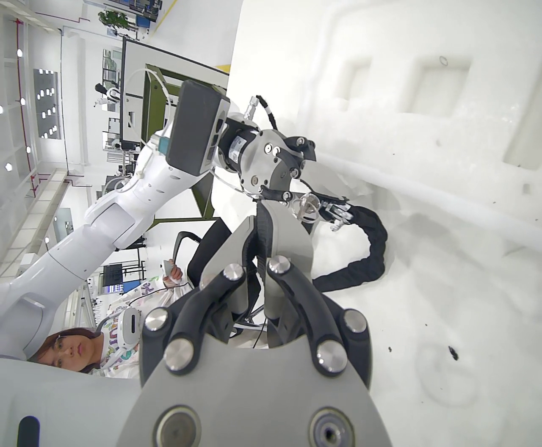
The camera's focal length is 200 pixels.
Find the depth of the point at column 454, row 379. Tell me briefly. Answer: Along the camera's viewing axis, the point at column 454, row 379 is 19 cm out.
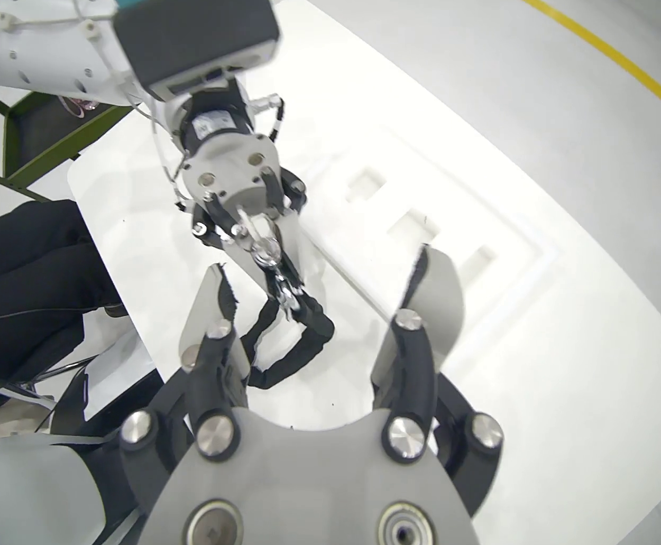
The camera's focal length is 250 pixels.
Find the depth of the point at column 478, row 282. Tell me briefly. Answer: Along the camera's viewing axis, the point at column 478, row 282 is 31 cm out.
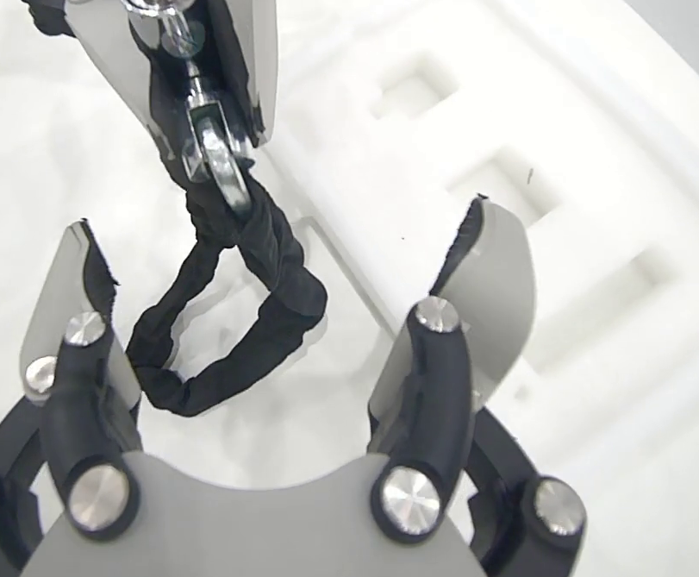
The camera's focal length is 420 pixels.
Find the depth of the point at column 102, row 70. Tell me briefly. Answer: Along the camera's viewing axis, the point at column 102, row 70 is 8 cm out.
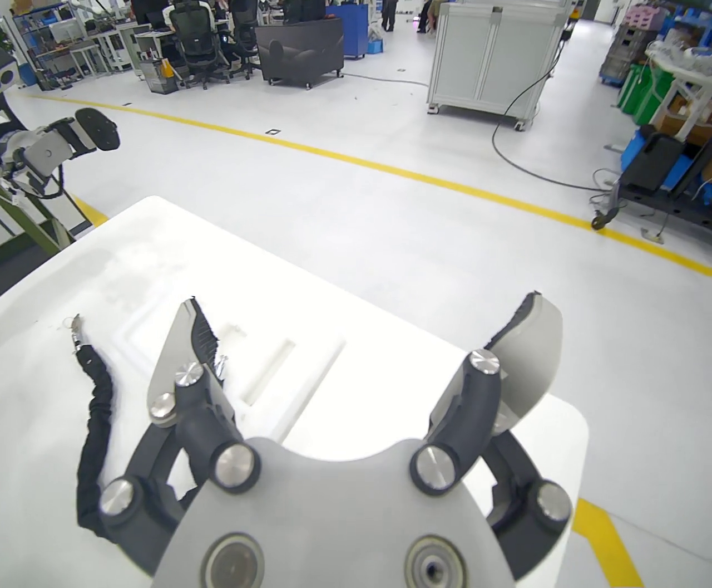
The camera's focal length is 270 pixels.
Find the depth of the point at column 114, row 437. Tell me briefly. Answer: Along the camera's viewing axis, the point at column 114, row 437 is 33 cm out.
